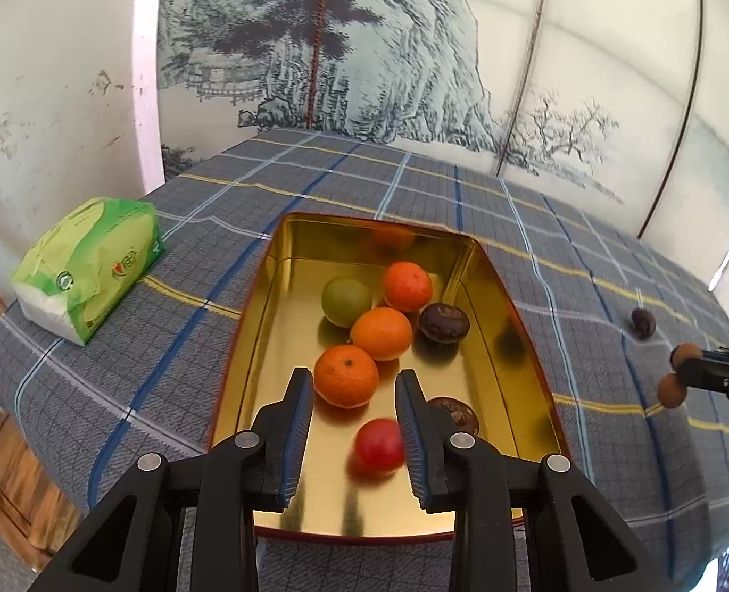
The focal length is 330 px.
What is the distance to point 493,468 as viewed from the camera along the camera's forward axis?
67 millimetres

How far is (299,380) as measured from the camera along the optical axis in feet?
0.359

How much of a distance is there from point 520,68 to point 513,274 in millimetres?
595

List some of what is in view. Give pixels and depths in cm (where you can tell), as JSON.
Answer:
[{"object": "green tissue pack", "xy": [90, 270], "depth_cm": 18.2}, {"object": "gold-lined tin", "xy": [266, 314]}, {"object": "checked tablecloth", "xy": [589, 358], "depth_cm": 26.3}, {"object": "painted wall panel", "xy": [351, 38], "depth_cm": 58.6}, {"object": "green fruit", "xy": [344, 299], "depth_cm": 22.8}, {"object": "wooden chair", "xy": [23, 484]}]

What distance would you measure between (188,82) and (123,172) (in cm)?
35.0

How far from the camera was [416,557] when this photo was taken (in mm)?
130

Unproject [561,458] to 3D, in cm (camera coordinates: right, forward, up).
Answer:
(5.2, 6.7, -4.2)

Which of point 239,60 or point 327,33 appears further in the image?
point 239,60

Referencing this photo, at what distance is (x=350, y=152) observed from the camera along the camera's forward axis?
0.588 metres

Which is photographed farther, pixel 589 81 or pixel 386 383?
pixel 589 81

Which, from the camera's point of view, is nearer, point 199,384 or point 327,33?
point 199,384

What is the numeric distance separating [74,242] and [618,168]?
1.055 meters

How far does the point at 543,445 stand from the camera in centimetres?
15.6

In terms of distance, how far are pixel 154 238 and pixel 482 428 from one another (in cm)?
31.1

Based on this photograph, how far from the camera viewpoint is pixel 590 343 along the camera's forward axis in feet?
0.913

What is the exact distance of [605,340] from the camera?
0.284 m

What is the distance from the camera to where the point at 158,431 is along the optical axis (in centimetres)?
15.5

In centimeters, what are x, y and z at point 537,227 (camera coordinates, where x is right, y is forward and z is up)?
(28.3, 47.6, 11.0)
